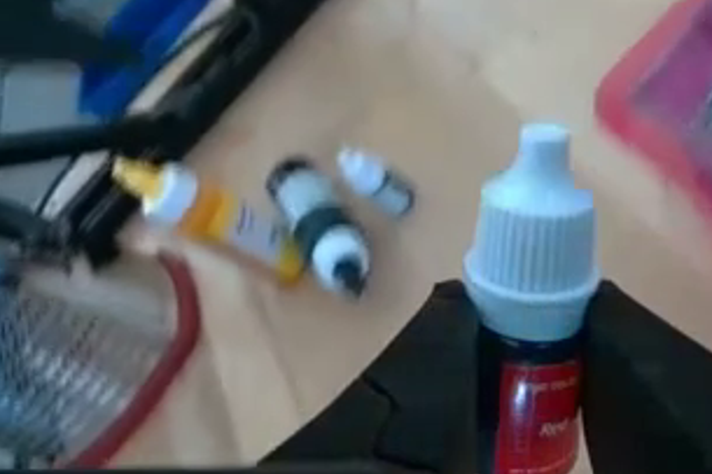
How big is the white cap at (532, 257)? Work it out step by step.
True size ≈ 2.6 cm
Edge pixels: (532, 124), (532, 339)
Size in pixels = 339 - 124 = 215 px
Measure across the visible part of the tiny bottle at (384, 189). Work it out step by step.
True size ≈ 5.0 cm
Edge pixels: (339, 153), (410, 209)
Size in pixels = √((410 - 339)² + (209 - 153)²) = 90 px
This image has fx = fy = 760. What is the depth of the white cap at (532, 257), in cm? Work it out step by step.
Distance = focal length × true size / size in pixels = 760 × 2.6 / 215 = 9.2 cm
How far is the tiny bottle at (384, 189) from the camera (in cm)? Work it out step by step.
Distance = focal length × true size / size in pixels = 760 × 5.0 / 90 = 42.2 cm
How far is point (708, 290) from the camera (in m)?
0.285
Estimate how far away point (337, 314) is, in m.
0.408
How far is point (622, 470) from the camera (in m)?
0.081
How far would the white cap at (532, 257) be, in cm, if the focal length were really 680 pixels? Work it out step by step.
Distance = focal length × true size / size in pixels = 680 × 2.6 / 215 = 8.2 cm
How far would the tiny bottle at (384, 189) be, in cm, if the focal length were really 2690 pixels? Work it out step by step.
Distance = focal length × true size / size in pixels = 2690 × 5.0 / 90 = 149.4 cm
